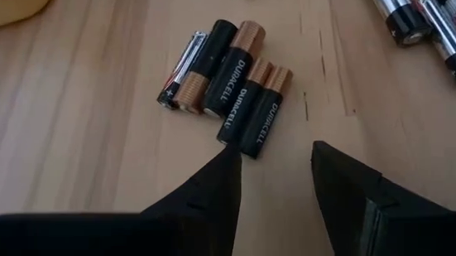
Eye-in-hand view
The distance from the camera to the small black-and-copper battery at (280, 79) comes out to twelve centimetres.
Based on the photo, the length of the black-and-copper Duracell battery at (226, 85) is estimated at five centimetres.
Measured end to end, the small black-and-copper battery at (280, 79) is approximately four centimetres.
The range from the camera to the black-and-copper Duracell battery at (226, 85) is twelve centimetres.
